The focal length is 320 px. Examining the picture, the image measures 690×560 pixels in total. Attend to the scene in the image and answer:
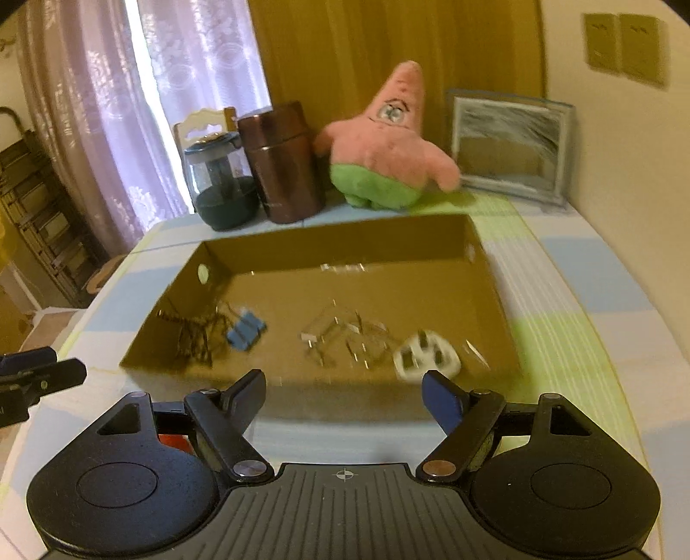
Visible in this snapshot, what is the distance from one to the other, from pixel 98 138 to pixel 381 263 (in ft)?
5.94

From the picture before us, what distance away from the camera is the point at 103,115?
44.65 inches

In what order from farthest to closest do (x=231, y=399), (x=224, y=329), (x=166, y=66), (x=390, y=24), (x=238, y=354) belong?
(x=166, y=66), (x=390, y=24), (x=224, y=329), (x=238, y=354), (x=231, y=399)

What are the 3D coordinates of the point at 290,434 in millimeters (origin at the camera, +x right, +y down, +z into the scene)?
(-44, 112, 246)

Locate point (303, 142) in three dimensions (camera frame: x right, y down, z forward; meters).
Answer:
(-0.064, -0.241, 0.460)

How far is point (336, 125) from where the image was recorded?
47.5 centimetres

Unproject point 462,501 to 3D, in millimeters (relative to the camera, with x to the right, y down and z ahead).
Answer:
(21, 37, 47)

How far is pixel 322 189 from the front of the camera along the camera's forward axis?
53.0 centimetres

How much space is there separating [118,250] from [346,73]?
198.1 centimetres

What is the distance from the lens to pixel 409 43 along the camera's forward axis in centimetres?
40.0

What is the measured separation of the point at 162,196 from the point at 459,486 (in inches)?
72.20

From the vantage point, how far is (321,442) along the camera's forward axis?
0.24m

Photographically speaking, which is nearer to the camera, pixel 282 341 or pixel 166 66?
pixel 282 341

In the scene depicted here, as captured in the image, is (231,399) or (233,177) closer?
(231,399)

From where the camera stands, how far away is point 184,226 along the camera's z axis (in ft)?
1.97

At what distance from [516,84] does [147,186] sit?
1.72 meters

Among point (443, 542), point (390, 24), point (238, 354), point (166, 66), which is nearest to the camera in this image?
point (443, 542)

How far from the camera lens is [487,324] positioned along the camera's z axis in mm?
263

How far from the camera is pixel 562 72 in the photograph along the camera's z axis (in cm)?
33.9

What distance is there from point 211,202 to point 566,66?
0.65 m

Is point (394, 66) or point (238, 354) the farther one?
point (394, 66)

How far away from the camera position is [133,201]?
4.887 ft

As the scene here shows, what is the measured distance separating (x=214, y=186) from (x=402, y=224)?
0.35 metres
